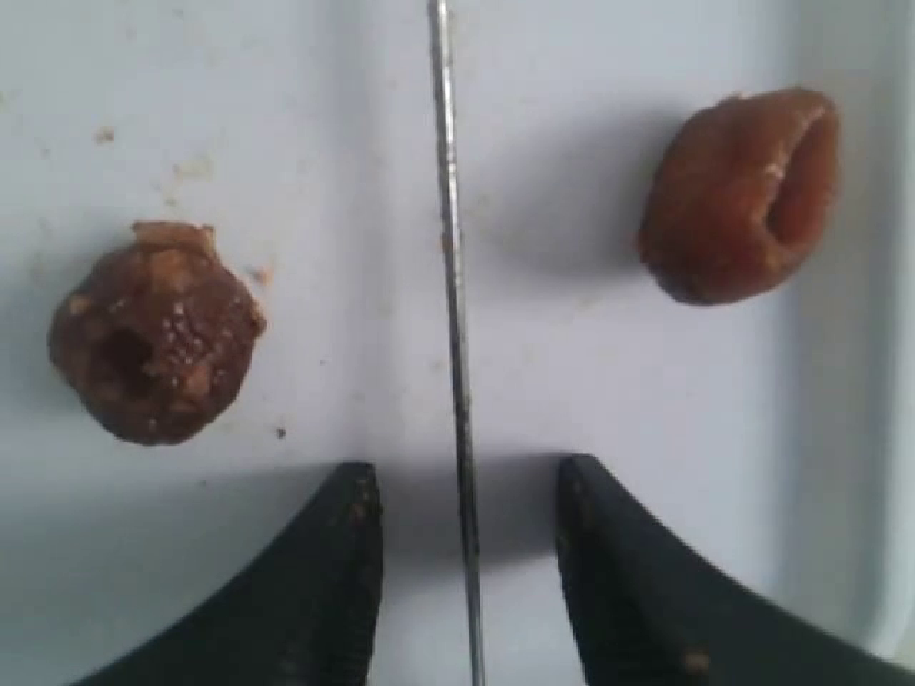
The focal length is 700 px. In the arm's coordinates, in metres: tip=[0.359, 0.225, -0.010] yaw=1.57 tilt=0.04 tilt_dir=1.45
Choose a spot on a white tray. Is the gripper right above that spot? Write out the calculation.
White tray: pixel (272, 122)
Where the gripper would land: (463, 508)
Gap right in the picture ~ -0.030 m
Gap up in the picture ~ 0.063 m
Picture right, in the arm's axes = (cos(yaw), sin(yaw)) = (cos(1.57), sin(1.57)) = (0.001, 1.000)
Picture up, in the arm's axes = (-sin(yaw), cos(yaw)) = (-1.000, 0.001)
Move = gap right * picture right + gap up * picture up = -0.030 * (0.001, 1.000) + 0.063 * (-1.000, 0.001) = (-0.063, -0.030) m
New position = tip + move = (0.359, 0.225) + (-0.063, -0.030) = (0.296, 0.195) m
Length of the move = sqrt((-0.063)**2 + (-0.030)**2) = 0.070 m
Lined up (within 0.02 m)? 0.070 >= 0.02, so no
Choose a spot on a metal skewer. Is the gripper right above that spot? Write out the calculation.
Metal skewer: pixel (443, 79)
Where the gripper would land: (463, 508)
Gap right in the picture ~ -0.005 m
Gap up in the picture ~ 0.069 m
Picture right, in the arm's axes = (cos(yaw), sin(yaw)) = (cos(1.57), sin(1.57)) = (0.001, 1.000)
Picture up, in the arm's axes = (-sin(yaw), cos(yaw)) = (-1.000, 0.001)
Move = gap right * picture right + gap up * picture up = -0.005 * (0.001, 1.000) + 0.069 * (-1.000, 0.001) = (-0.069, -0.005) m
New position = tip + move = (0.359, 0.225) + (-0.069, -0.005) = (0.290, 0.220) m
Length of the move = sqrt((-0.069)**2 + (-0.005)**2) = 0.069 m
Lined up (within 0.02 m)? 0.069 >= 0.02, so no
